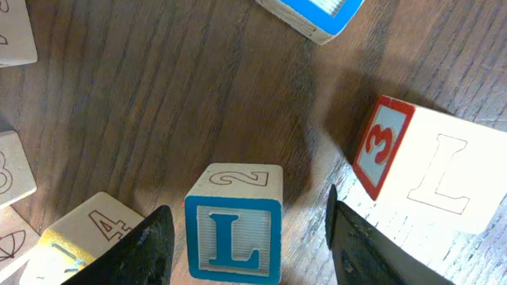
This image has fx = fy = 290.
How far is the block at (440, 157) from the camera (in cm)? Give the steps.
Actual size ≈ 2.8 cm
Opposite edges: (420, 216), (455, 117)
Size in the image = √((455 - 420)² + (216 - 117)²) = 105 px
Depth = focal length · actual size / size in the image = 290 · 2.8 / 105 = 7.7 cm
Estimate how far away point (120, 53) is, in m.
0.114
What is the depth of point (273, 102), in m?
0.109
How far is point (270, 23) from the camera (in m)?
0.104
